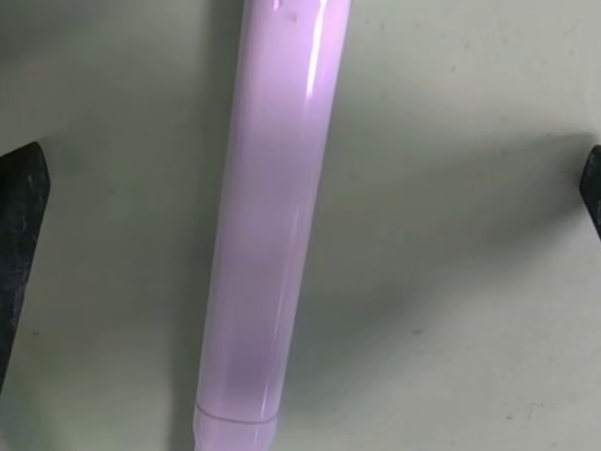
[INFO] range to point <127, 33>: 4.7 in
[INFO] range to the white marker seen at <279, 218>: 4.7 in
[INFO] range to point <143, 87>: 4.8 in
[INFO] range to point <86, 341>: 5.5 in
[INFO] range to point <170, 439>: 5.8 in
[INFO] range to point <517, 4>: 4.7 in
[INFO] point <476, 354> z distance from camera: 5.6 in
